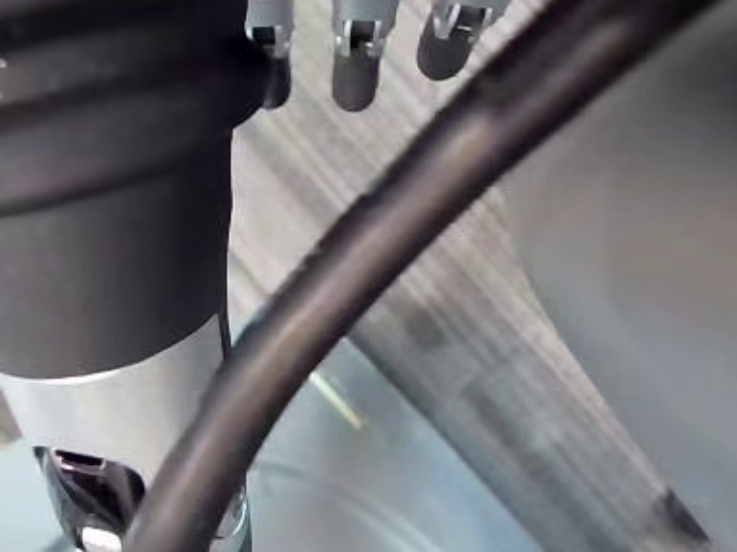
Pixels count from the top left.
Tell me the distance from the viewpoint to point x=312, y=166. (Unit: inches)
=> 24.7 in
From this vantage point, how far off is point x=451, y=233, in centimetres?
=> 61.1 cm
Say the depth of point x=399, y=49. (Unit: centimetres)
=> 59.1 cm
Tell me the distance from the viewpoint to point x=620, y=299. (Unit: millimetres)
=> 161 mm
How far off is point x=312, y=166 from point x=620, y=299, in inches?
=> 19.6 in
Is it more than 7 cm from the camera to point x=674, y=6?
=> no
